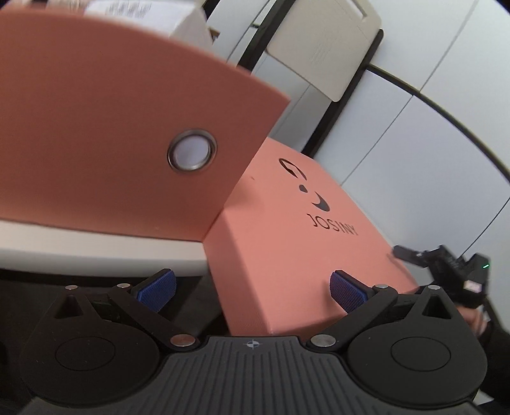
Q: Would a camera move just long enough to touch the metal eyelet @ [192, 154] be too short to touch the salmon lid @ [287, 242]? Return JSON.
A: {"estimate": "yes"}
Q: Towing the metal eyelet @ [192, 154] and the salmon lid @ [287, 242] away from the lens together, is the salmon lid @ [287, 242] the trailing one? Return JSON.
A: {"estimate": "no"}
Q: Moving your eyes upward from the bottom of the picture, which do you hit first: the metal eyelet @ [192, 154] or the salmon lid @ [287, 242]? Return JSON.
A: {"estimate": "the salmon lid"}
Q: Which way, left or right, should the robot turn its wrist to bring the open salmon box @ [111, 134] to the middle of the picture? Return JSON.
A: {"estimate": "left"}
